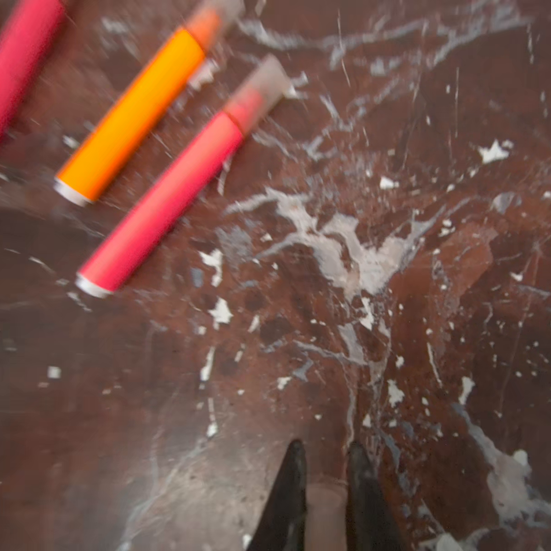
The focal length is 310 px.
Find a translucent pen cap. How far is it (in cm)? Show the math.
Pixel: (264, 87)
Edge pixels: (234, 121), (282, 67)
Apparent size = √((282 - 234)² + (121 - 67)²) = 72 px
True size ≈ 3.6 cm
Depth = focal length × true size / apparent size = 310 × 3.6 / 72 = 15.5 cm
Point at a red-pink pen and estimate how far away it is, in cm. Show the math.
Pixel: (163, 203)
Edge pixels: (87, 293), (281, 67)
Apparent size = √((281 - 87)² + (293 - 67)²) = 298 px
True size ≈ 13.4 cm
Depth = focal length × true size / apparent size = 310 × 13.4 / 298 = 13.9 cm
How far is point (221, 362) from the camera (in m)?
0.137
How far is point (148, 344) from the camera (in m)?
0.142
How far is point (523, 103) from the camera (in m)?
0.146
